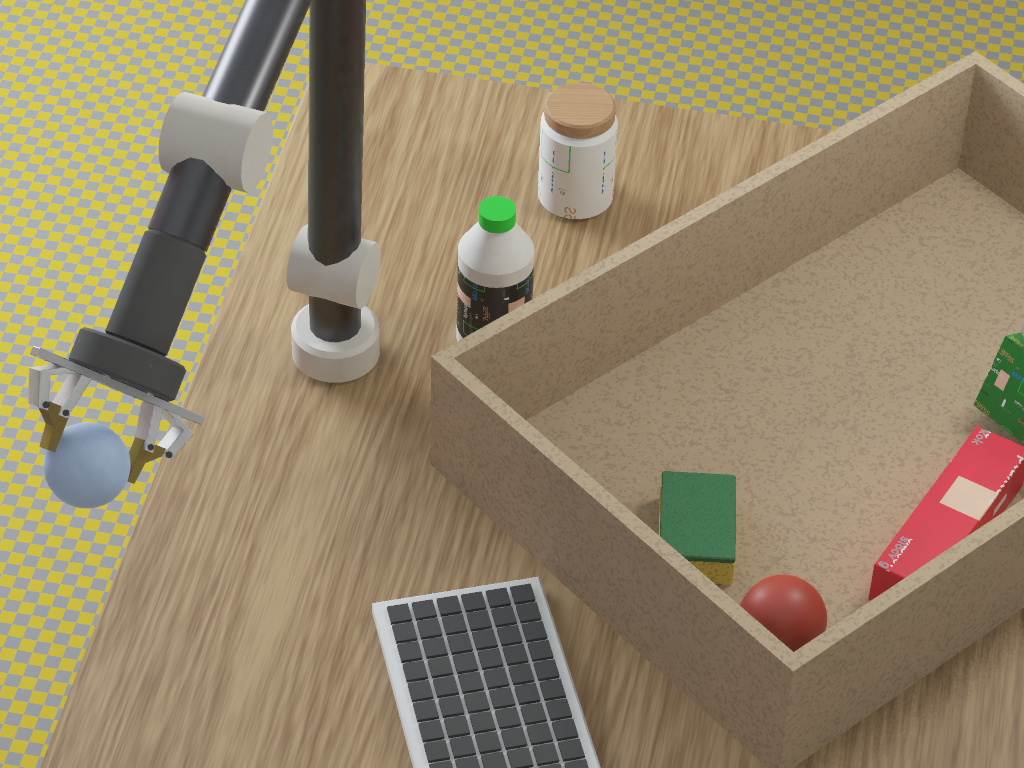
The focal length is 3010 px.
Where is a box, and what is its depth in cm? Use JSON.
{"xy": [954, 506], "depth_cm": 231.0}
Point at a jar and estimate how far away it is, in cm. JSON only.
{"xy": [577, 151], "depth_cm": 253.8}
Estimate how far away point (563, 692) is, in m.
2.207
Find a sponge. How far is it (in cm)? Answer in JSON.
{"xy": [701, 520], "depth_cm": 230.7}
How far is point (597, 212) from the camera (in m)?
2.594
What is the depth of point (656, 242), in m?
2.403
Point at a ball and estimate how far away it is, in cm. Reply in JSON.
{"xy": [87, 466], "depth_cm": 195.5}
